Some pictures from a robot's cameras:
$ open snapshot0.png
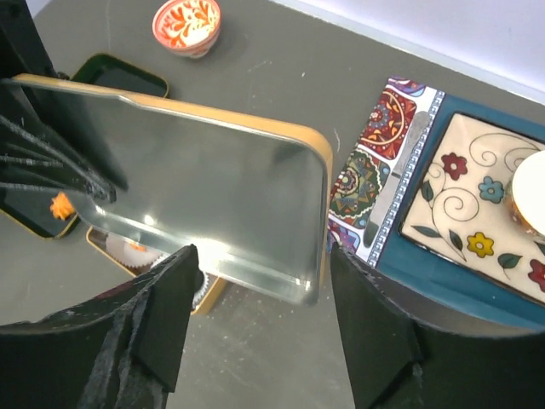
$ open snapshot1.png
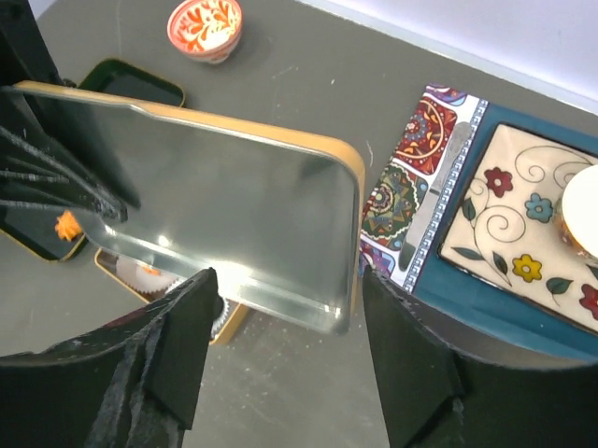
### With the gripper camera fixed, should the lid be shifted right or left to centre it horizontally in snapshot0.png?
Left

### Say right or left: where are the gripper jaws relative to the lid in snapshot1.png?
Left

